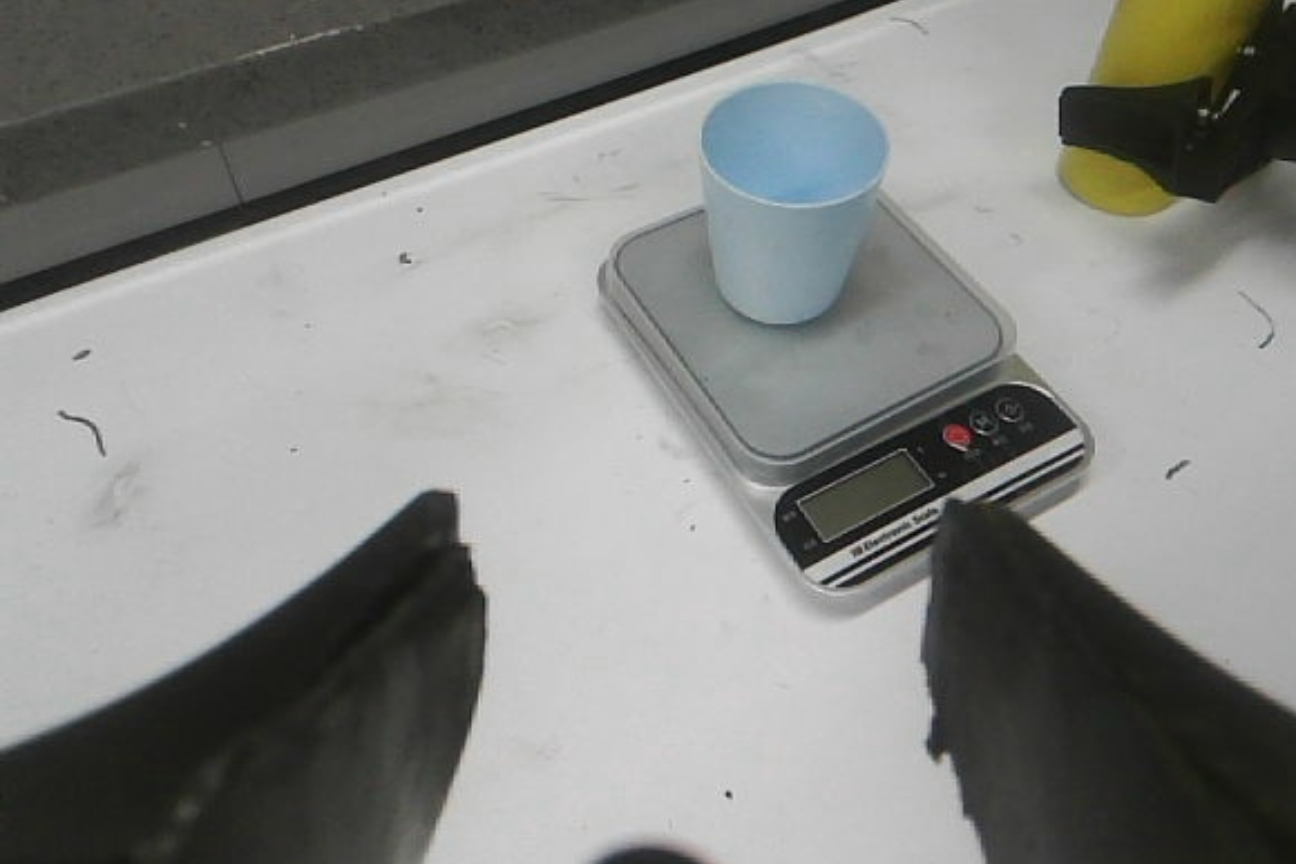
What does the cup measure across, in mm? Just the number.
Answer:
64
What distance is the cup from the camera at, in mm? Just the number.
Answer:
461
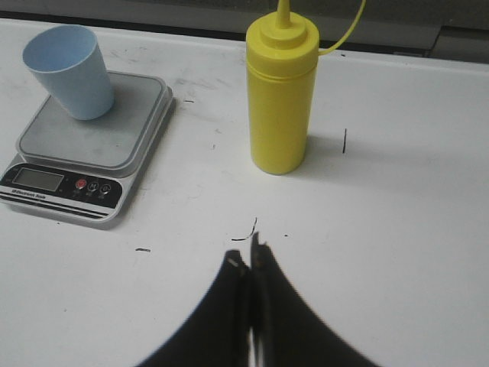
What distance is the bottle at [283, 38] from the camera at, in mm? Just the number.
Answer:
292
